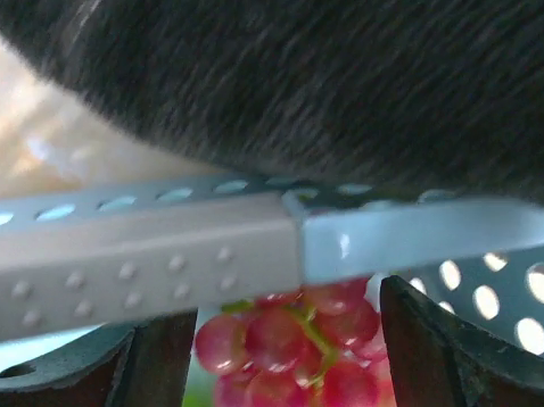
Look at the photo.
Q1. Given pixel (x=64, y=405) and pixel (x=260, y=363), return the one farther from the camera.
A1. pixel (x=260, y=363)

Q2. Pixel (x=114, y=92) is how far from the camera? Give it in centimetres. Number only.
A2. 7.3

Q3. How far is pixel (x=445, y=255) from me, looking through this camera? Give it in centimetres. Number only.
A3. 6.7

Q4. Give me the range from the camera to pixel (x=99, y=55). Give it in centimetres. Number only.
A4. 7.2

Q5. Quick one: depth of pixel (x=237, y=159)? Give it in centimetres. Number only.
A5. 6.9

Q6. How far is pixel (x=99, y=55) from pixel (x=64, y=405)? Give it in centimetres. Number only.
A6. 5.3

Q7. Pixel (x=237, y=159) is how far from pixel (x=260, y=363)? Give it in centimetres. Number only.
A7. 7.8

